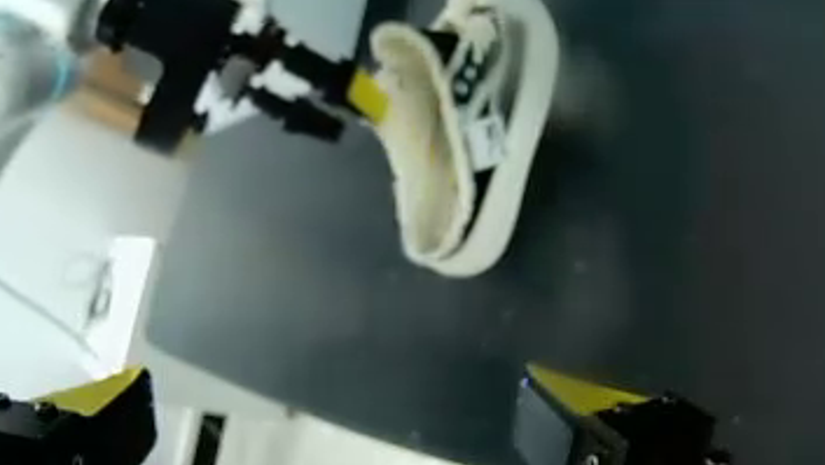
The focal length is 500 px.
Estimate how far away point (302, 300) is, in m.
0.517
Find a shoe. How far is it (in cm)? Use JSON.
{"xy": [468, 82], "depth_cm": 33.3}
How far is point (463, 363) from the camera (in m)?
0.351
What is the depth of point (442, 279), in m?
0.393
